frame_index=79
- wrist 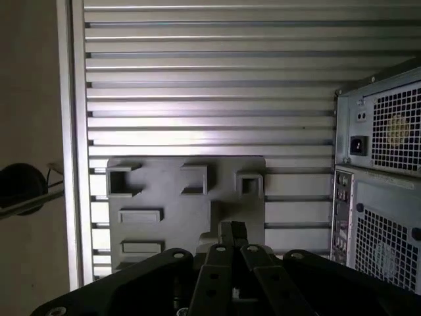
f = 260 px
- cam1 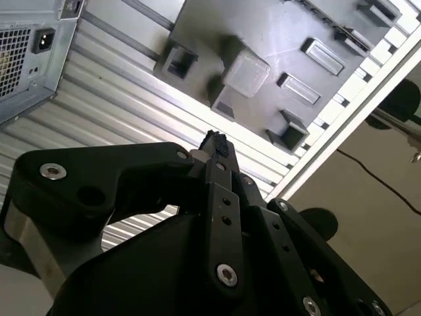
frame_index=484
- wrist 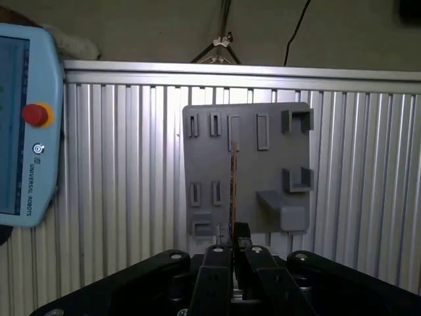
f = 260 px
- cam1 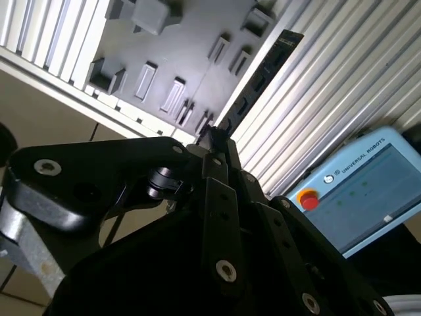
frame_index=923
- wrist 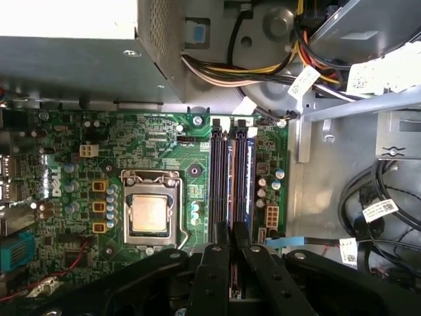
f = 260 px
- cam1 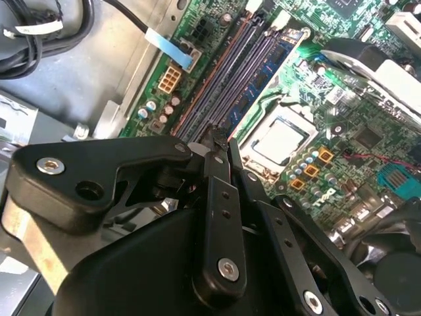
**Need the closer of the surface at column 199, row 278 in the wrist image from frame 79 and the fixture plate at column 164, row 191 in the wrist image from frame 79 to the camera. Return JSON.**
{"estimate": "surface at column 199, row 278 in the wrist image from frame 79"}

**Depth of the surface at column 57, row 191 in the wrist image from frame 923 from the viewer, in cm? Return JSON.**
{"estimate_cm": 22.8}

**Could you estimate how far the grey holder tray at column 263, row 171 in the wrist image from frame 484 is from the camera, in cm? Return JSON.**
{"estimate_cm": 42.9}

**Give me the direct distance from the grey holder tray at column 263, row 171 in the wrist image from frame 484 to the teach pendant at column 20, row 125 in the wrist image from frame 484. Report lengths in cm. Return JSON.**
{"estimate_cm": 37.7}

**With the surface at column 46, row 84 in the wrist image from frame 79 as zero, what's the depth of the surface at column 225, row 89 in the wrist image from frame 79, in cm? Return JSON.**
{"estimate_cm": -78.7}

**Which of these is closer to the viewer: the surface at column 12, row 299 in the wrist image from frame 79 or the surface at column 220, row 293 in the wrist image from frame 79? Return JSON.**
{"estimate": "surface at column 220, row 293 in the wrist image from frame 79"}

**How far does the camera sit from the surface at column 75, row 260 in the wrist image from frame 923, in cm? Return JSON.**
{"estimate_cm": 23.2}

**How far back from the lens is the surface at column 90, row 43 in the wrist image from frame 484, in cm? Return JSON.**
{"estimate_cm": 112.6}

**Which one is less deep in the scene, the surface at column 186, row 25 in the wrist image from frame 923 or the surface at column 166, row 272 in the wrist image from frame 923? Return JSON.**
{"estimate": "surface at column 166, row 272 in the wrist image from frame 923"}

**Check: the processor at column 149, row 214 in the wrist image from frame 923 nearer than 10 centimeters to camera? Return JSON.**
{"estimate": false}

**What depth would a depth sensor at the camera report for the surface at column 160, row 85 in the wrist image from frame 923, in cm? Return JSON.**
{"estimate_cm": 15.5}

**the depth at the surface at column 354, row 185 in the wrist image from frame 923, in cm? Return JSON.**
{"estimate_cm": 23.8}

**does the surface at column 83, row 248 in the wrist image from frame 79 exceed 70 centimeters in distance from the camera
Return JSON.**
{"estimate": false}

